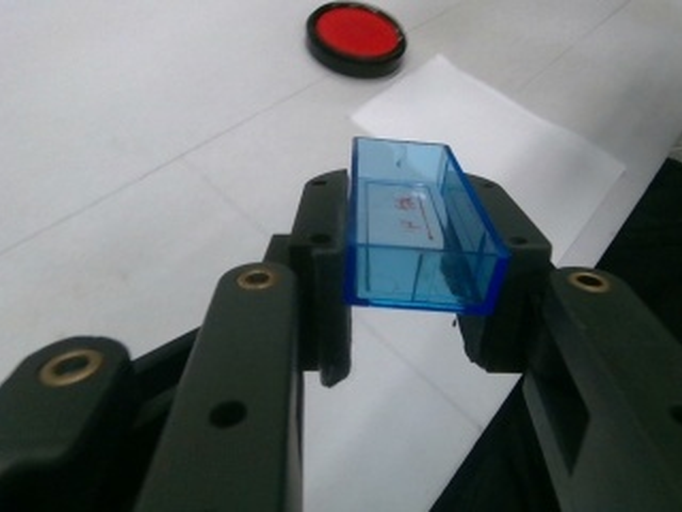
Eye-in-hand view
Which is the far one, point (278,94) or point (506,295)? Point (278,94)
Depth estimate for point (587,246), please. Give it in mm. 257 mm
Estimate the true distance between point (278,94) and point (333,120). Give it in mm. 38 mm
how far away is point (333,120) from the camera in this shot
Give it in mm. 280 mm
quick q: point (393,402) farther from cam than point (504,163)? Nope
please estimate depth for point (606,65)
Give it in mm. 359 mm
